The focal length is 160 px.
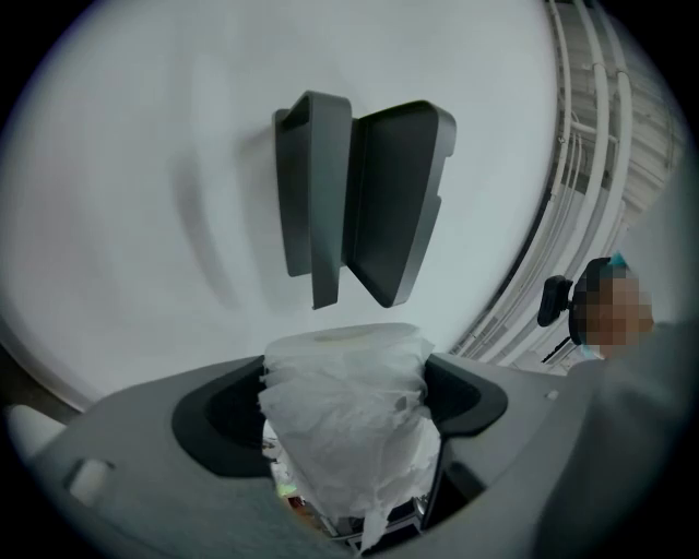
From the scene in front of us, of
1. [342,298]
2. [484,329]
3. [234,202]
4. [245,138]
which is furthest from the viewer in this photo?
[484,329]

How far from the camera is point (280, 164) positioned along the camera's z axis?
0.406ft

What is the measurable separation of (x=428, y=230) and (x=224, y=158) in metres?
0.181

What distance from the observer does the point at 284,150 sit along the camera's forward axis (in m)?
0.117

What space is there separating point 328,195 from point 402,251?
82mm

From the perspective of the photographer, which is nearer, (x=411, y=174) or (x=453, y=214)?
(x=411, y=174)

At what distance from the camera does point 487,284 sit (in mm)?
805

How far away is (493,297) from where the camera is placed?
126.3cm

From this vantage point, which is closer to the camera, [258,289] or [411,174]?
[411,174]

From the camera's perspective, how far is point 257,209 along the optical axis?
138 mm

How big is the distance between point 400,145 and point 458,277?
1.623ft

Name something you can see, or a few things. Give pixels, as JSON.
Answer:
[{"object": "new roll", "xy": [347, 420]}]

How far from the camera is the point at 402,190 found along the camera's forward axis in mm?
117

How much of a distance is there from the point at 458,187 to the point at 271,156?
0.993 ft

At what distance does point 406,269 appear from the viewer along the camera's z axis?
0.139 metres

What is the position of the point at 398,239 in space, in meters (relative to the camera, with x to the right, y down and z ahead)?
(0.041, -0.032, 0.136)

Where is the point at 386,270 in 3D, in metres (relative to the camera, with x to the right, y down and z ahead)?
(0.036, -0.006, 0.161)

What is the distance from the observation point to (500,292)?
1.226m
